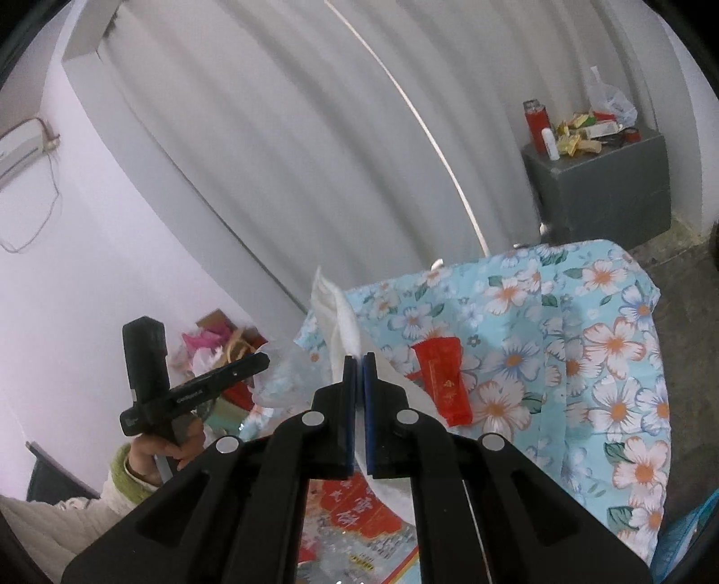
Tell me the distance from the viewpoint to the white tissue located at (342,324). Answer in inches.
5.8 inches
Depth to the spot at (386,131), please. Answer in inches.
32.6 inches
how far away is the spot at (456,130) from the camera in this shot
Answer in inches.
30.0 inches
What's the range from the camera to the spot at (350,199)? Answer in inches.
43.1 inches
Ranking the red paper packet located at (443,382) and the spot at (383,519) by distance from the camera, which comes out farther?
the red paper packet located at (443,382)
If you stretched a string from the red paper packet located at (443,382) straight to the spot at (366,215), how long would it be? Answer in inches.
37.8 inches
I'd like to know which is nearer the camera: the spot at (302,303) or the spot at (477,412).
the spot at (477,412)
